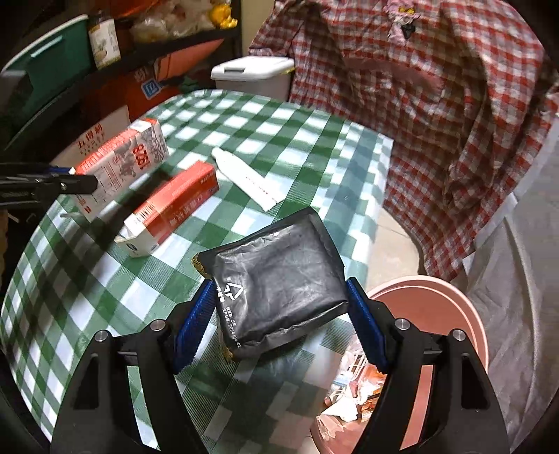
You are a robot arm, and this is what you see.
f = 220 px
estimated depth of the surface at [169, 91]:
49.8 centimeters
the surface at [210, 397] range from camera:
11.5 centimeters
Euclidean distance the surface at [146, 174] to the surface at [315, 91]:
60.9 centimeters
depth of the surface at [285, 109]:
34.7 centimeters
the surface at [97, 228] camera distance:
19.3 centimeters
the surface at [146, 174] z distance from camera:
24.5 centimeters
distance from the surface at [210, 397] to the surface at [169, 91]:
72.8 centimeters
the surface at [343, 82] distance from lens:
54.1 centimeters
